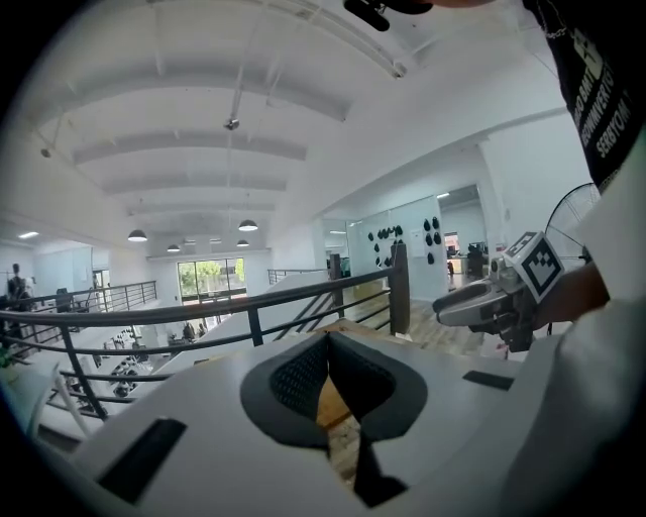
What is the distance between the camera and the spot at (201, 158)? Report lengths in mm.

2525 mm.

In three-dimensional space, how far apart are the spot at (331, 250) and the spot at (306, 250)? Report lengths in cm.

Estimated: 90.5 cm.

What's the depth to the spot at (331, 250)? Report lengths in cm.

The spot at (331, 250) sits about 465.4 cm away.

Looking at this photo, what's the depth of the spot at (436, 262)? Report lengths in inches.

Depth: 115.1 in.

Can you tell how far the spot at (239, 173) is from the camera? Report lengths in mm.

I'd say 3536 mm.

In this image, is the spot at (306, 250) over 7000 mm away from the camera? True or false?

False

